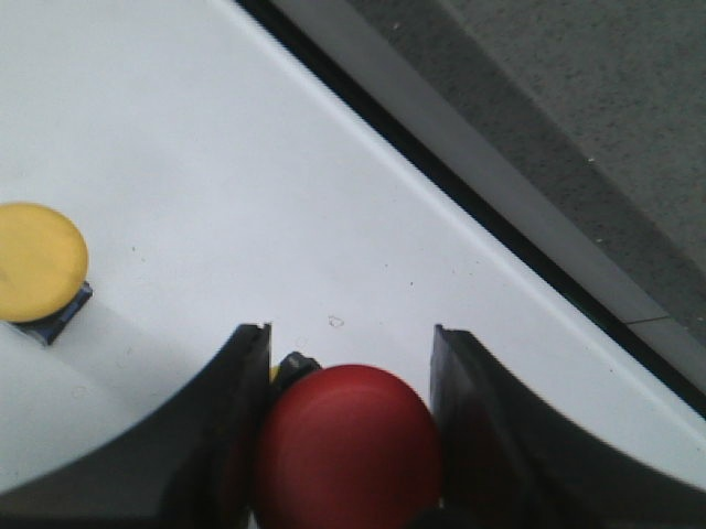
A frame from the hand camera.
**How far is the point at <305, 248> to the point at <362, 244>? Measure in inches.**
1.4 inches

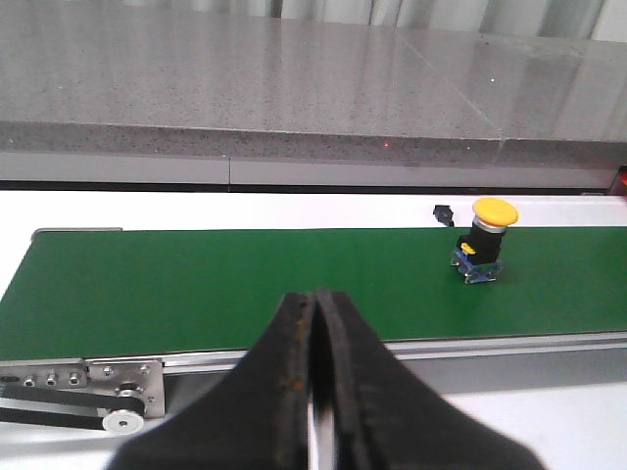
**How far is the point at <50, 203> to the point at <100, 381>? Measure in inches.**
13.2 inches

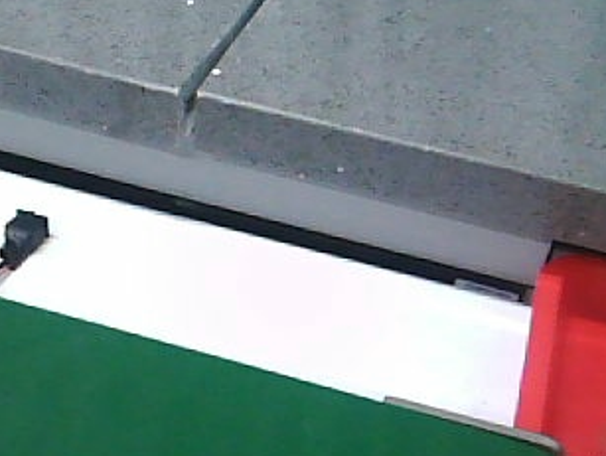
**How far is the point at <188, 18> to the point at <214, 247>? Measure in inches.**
6.0 inches

